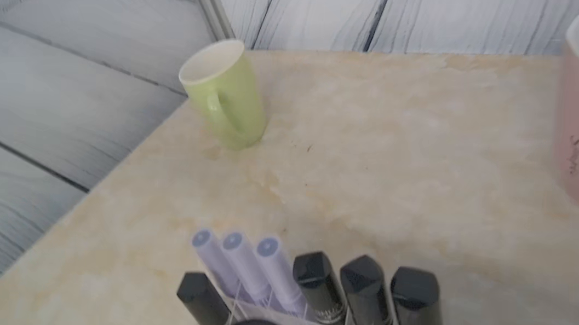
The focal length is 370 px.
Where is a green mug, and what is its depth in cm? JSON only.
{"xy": [229, 86], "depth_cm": 38.3}
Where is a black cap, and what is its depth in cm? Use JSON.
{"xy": [361, 272], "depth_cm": 17.4}
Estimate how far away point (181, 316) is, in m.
0.312
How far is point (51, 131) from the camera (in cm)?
51.7
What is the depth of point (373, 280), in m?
0.170
